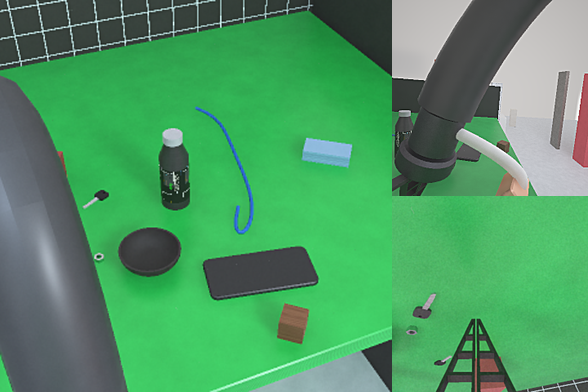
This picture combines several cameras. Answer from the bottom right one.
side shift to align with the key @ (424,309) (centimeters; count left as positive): +6
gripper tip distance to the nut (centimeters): 11
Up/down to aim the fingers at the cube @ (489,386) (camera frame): down
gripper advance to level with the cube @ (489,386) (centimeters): 6
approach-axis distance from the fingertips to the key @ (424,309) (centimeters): 4
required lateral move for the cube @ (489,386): right
